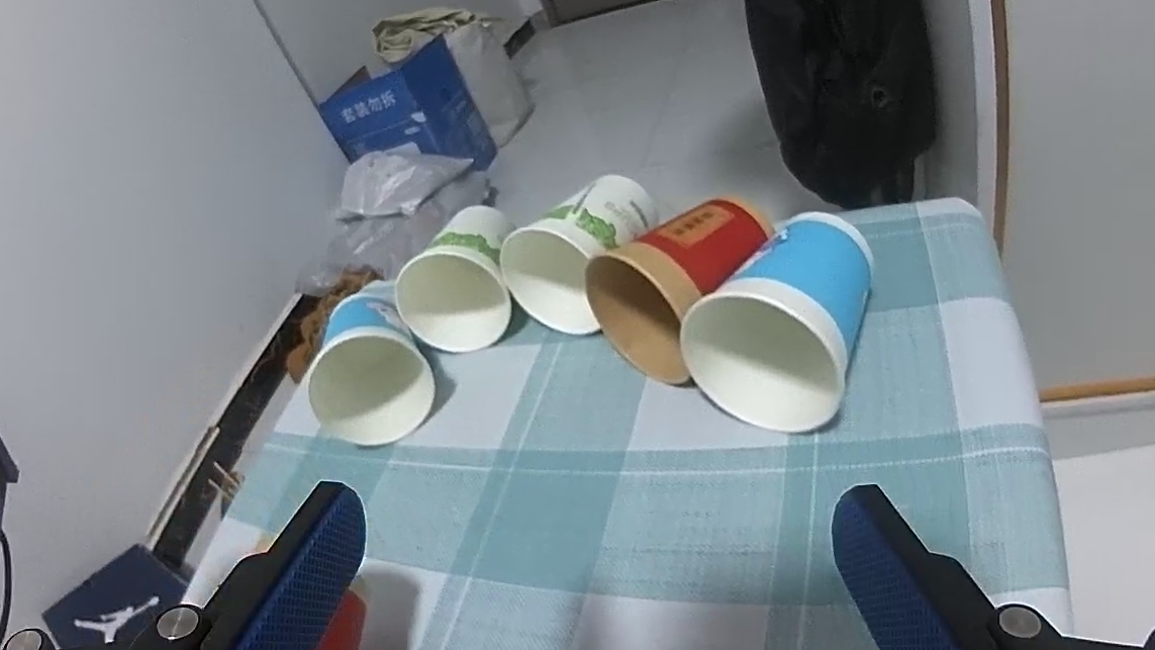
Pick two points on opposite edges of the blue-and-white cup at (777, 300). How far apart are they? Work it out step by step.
Actual size ≈ 9.4 cm
Edges: (747, 421), (799, 217)
Size in pixels = √((799 - 747)² + (421 - 217)²) = 211 px
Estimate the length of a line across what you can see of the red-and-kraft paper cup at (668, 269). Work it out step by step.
Actual size ≈ 9.0 cm
Edges: (620, 354), (708, 201)
Size in pixels = √((708 - 620)² + (354 - 201)²) = 177 px
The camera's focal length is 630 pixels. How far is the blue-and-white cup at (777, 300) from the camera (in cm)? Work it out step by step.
Depth = focal length × actual size / size in pixels = 630 × 9.4 / 211 = 28.1 cm
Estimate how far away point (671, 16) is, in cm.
211.4
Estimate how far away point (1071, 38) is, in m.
0.277
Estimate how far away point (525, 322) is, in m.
0.379
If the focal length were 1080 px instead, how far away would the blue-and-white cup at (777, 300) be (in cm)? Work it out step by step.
Depth = focal length × actual size / size in pixels = 1080 × 9.4 / 211 = 48.1 cm
